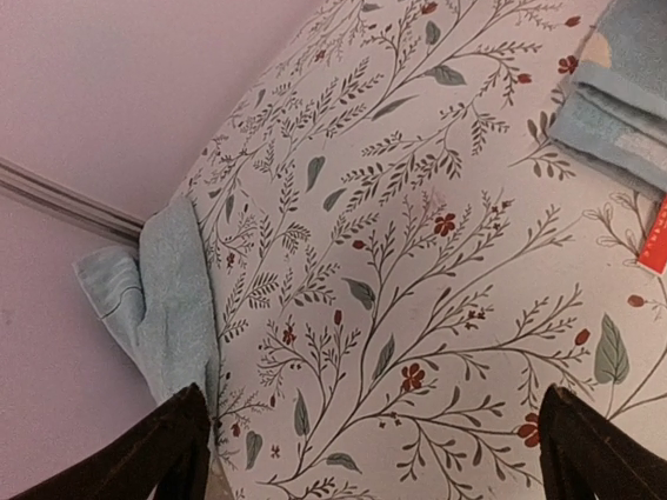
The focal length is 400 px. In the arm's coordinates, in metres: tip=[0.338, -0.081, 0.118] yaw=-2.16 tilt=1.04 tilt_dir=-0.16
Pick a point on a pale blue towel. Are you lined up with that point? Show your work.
Pale blue towel: pixel (153, 300)
Going straight down, the gripper lands at: (505, 398)
Offset right in the picture ≈ -0.322 m
Offset up in the picture ≈ 0.080 m
Picture right, in the arm's axes = (cos(yaw), sin(yaw)) = (cos(-2.16), sin(-2.16)) = (-0.556, -0.831)
Picture up, in the arm's axes = (-sin(yaw), cos(yaw)) = (0.831, -0.556)
Move = offset right × picture right + offset up × picture up = -0.322 × (-0.556, -0.831) + 0.080 × (0.831, -0.556) = (0.246, 0.223) m
New position = tip + move = (0.338, -0.081) + (0.246, 0.223) = (0.584, 0.142) m
Length of the move = √(0.246² + 0.223²) = 0.332 m
Lined up (within 0.02 m)? 0.332 ≥ 0.02, so no
